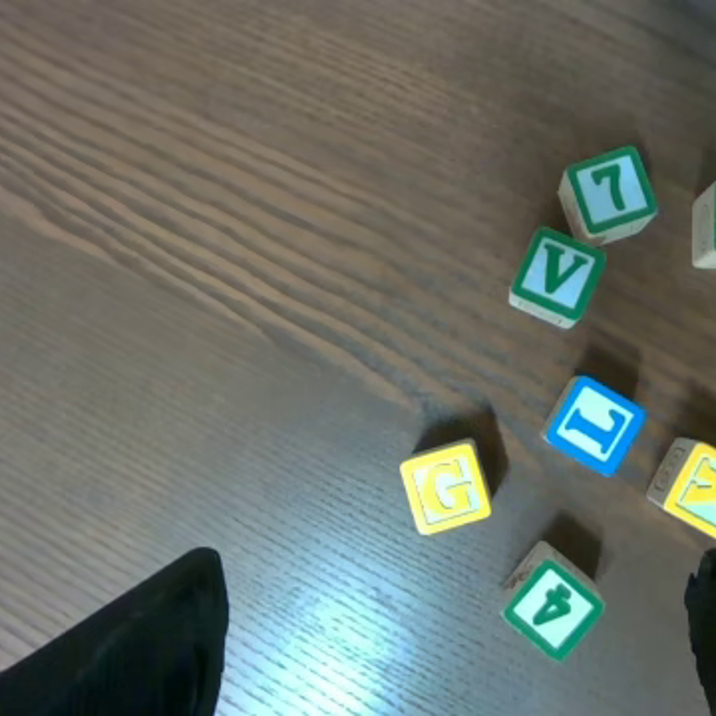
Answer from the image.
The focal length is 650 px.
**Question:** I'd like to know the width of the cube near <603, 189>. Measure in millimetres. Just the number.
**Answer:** 34

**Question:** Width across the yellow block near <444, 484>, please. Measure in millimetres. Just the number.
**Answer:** 31

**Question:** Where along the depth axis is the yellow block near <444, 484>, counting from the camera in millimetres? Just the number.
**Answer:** 255

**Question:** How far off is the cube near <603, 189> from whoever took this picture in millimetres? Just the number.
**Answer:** 258

